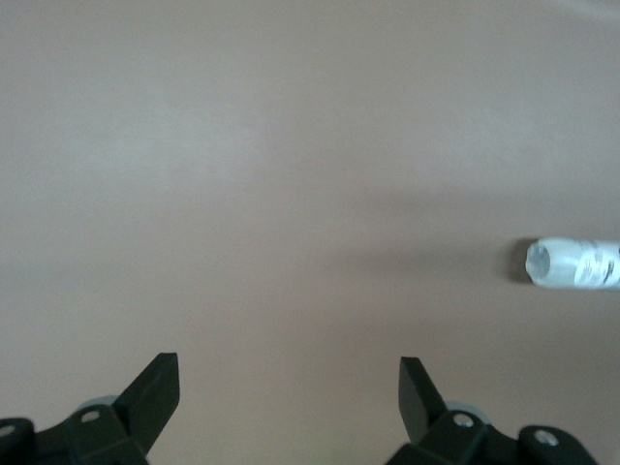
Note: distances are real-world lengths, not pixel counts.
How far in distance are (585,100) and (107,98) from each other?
0.723 meters

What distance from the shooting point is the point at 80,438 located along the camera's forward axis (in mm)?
96

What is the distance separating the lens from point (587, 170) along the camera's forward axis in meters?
0.593

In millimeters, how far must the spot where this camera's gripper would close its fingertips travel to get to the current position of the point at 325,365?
489

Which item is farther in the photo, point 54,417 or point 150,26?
point 54,417

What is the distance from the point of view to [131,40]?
533mm

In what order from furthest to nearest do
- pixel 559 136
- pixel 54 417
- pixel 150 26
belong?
pixel 54 417 > pixel 559 136 > pixel 150 26

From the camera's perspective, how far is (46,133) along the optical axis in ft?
1.800

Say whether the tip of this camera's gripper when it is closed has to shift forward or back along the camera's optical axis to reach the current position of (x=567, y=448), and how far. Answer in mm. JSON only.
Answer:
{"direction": "back", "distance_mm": 72}

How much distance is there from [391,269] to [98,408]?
0.531 meters

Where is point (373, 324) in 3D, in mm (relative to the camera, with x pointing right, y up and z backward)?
(100, -144, -619)

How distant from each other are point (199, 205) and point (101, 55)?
25.3cm

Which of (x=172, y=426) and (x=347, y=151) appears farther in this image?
(x=172, y=426)

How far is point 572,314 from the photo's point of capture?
63.2 centimetres

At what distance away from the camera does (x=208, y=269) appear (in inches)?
23.32

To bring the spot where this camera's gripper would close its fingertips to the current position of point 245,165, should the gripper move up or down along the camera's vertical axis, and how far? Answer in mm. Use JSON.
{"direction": "up", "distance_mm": 171}

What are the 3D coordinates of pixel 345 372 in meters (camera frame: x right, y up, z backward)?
(0.055, -0.228, -0.630)

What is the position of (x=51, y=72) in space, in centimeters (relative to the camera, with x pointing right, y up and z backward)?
(-37.5, 23.7, -53.5)

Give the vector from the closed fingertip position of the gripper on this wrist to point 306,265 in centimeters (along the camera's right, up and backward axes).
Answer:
(0.0, 1.6, -43.4)

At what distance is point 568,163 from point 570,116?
0.233ft

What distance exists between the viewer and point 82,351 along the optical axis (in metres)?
0.605

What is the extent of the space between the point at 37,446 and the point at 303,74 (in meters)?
0.543

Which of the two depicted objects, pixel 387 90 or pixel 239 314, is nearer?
pixel 387 90

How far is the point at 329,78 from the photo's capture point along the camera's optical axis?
55.4cm

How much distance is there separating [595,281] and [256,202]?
521 millimetres

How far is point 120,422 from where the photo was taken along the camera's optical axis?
4.17 inches

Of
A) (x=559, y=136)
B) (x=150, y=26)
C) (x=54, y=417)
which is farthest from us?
(x=54, y=417)
